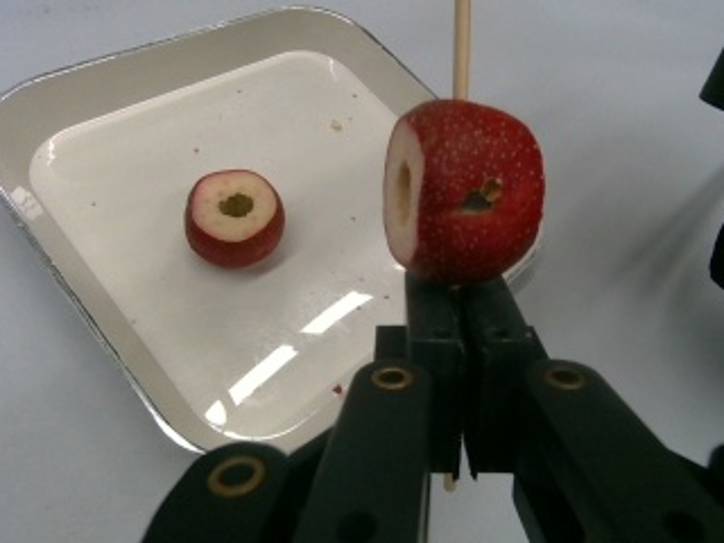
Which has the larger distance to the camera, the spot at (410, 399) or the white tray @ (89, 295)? The white tray @ (89, 295).
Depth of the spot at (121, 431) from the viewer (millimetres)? 140 mm.
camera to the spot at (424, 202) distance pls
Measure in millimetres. 81 mm.
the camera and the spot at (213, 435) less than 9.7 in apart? Yes.
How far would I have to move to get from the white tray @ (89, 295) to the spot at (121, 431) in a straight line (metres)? 0.040 m.
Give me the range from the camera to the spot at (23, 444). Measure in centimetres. 13.5 cm.
